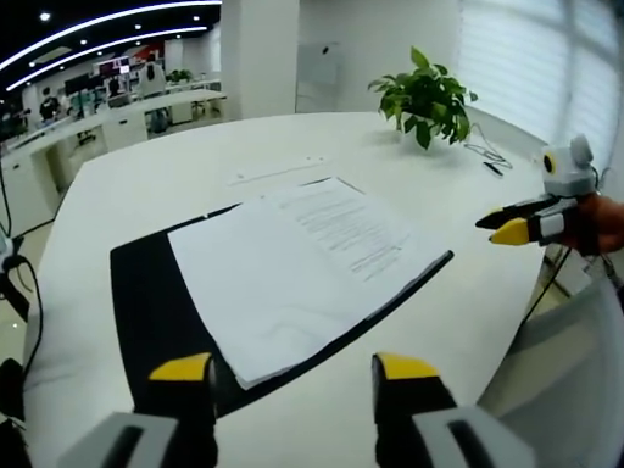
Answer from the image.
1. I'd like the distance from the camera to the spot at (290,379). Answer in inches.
About 8.8 inches.
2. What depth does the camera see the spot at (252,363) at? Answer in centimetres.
About 22.9 centimetres.
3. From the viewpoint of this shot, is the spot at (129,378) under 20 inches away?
Yes.
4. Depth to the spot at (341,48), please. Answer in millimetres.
About 2597 millimetres.
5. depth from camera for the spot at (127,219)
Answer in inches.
About 16.0 inches.
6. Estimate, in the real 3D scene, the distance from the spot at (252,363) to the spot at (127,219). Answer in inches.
About 15.1 inches.
